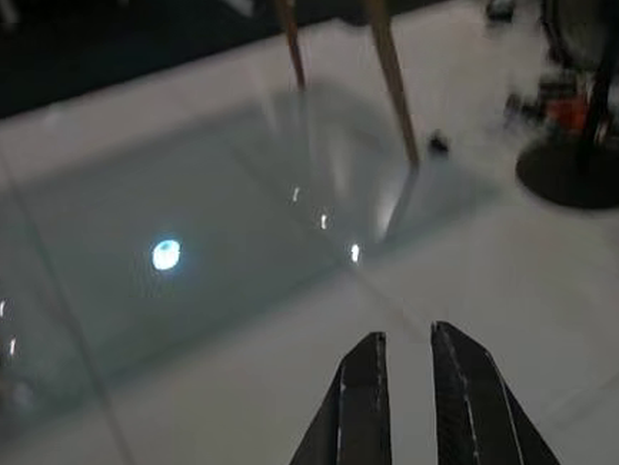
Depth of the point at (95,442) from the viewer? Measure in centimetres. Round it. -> About 98 cm.
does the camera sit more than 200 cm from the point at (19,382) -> nope
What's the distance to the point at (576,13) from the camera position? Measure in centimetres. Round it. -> I'd estimate 116 cm.
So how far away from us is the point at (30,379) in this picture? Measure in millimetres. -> Estimated at 1093 mm.
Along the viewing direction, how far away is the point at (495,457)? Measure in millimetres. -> I'd say 71 mm.
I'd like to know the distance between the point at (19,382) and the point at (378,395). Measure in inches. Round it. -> Around 46 in.
